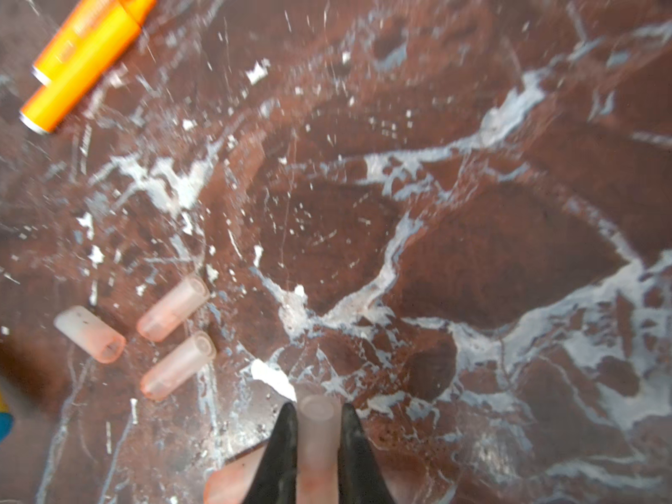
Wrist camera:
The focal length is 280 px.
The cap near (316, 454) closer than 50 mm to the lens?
No.
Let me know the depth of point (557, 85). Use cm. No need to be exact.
Approx. 13 cm.
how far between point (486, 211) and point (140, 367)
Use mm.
Approx. 193 mm.
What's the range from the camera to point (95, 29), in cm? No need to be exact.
Approx. 18 cm.
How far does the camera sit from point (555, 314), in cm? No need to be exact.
Approx. 12 cm.
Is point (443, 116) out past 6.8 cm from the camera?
Yes.
